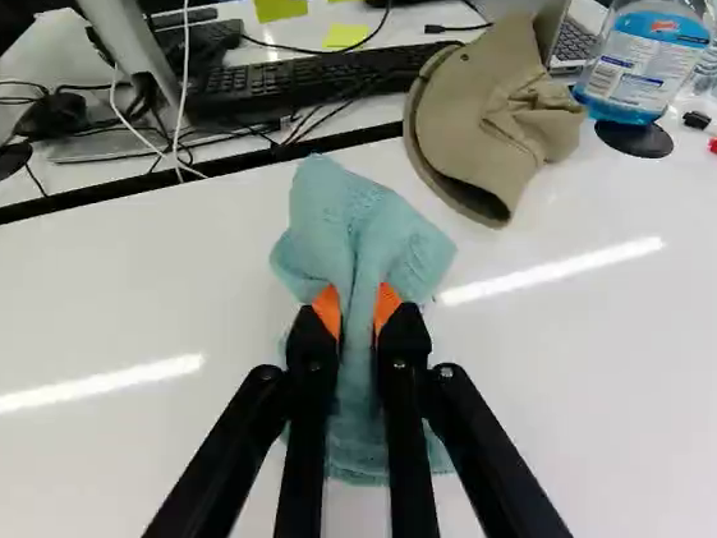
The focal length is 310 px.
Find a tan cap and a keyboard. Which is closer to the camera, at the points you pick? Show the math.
Tan cap: at (477, 118), depth ≈ 37.8 cm
Keyboard: at (304, 78), depth ≈ 42.9 cm
Depths: 37.8 < 42.9
Answer: tan cap
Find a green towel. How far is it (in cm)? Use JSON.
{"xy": [348, 225], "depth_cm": 16.0}
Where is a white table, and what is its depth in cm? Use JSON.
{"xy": [127, 295], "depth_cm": 28.4}
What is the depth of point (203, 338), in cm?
25.7
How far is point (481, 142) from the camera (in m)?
0.347
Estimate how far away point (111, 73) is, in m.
0.465
